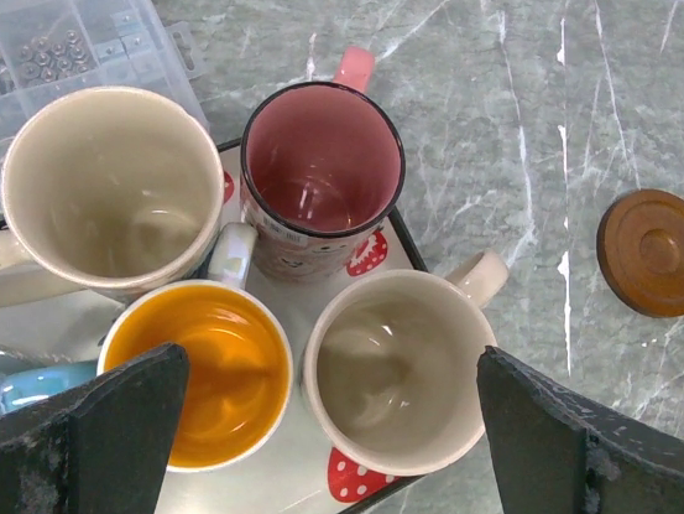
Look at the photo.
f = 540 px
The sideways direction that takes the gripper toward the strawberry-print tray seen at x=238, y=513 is left.
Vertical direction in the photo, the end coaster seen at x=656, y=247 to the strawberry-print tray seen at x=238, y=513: down.
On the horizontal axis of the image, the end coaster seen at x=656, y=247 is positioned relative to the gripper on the right.
